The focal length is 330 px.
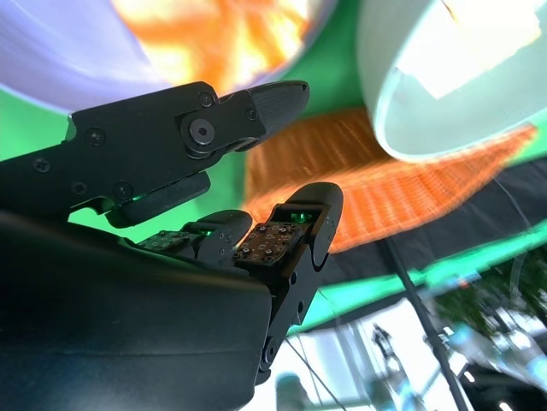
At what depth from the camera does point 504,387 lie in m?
5.085

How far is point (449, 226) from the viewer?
969 millimetres

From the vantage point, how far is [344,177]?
256 millimetres

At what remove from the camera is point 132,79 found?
21.0cm

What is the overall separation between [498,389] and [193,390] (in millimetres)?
6719

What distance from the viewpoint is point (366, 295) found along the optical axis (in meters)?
1.002

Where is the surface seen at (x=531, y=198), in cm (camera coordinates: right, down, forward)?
(78.6, -2.0, 101.8)

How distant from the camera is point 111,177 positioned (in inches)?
2.77

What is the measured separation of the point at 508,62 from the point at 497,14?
8.4 centimetres

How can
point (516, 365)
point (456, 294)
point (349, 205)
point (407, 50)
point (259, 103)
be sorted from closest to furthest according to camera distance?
point (259, 103) < point (407, 50) < point (349, 205) < point (516, 365) < point (456, 294)

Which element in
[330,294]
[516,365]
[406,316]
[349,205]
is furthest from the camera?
[406,316]

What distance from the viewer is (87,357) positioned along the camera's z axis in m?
0.050

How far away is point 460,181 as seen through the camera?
402 mm

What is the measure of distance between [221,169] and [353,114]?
0.459ft

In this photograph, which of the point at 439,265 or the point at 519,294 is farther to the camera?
the point at 519,294

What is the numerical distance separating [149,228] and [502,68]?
1.228 feet

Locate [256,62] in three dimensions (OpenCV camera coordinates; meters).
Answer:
(-0.011, -0.077, 0.180)

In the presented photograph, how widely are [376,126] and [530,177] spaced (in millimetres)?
1137

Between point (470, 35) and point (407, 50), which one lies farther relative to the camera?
point (470, 35)

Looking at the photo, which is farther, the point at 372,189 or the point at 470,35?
the point at 372,189

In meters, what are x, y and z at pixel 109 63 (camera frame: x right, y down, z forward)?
(-0.101, -0.084, 0.197)

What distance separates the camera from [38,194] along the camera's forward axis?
6.2cm
